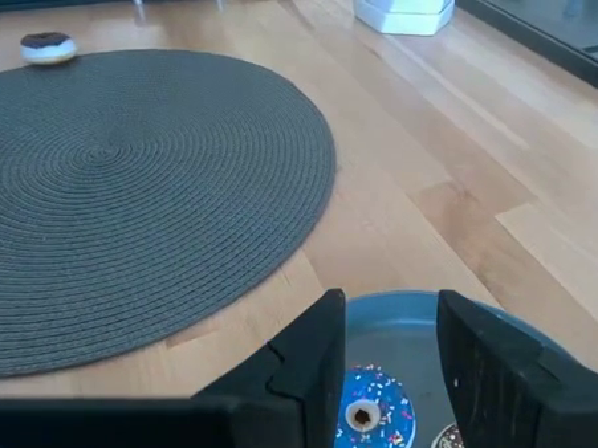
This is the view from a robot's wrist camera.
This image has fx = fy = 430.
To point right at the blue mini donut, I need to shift 0 cm left and 9 cm down.
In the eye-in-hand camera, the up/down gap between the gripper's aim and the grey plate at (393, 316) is 7 cm down.
